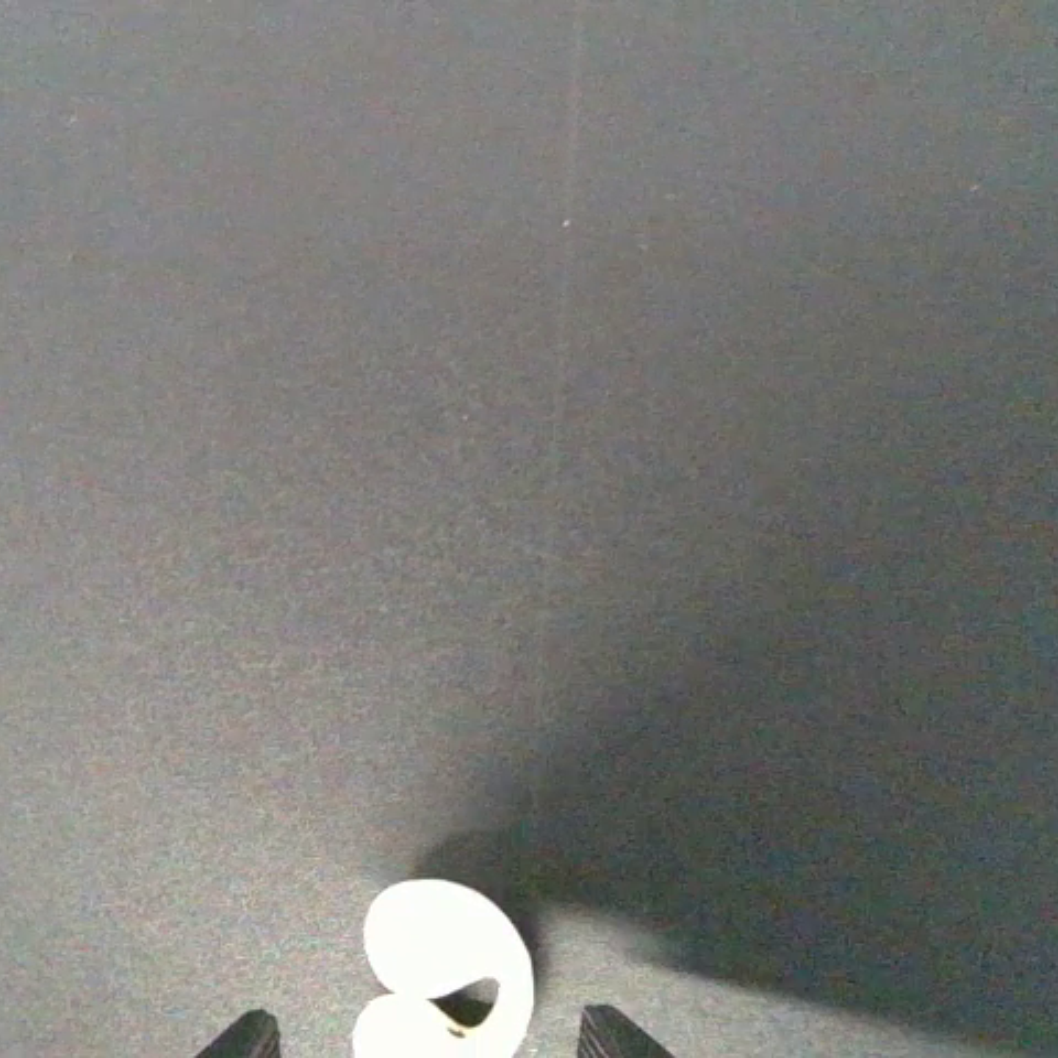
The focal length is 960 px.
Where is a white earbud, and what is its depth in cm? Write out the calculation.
Position in the image: (444, 942)
Edges: (373, 968), (532, 968)
Size in the image = 532 - 373 = 159 px
True size ≈ 2.1 cm
Depth = focal length * true size / size in the image = 960 * 2.1 / 159 = 12.7 cm
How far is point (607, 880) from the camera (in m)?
0.126
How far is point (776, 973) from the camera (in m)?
0.117
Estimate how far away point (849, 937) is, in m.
0.115
